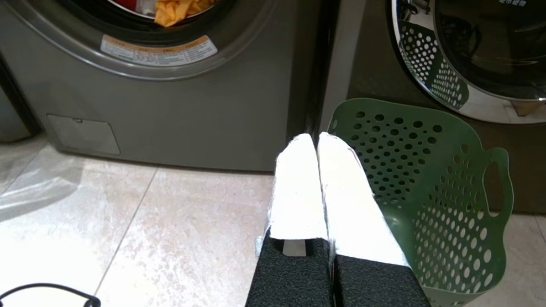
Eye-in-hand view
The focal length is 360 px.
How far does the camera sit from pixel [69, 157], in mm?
about 965mm
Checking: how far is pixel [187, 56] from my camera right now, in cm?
about 73.1cm
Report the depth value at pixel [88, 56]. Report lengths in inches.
about 29.1in
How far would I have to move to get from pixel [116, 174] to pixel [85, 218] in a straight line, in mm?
about 139mm
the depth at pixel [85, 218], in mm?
about 836mm
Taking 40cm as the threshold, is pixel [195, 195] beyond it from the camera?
yes
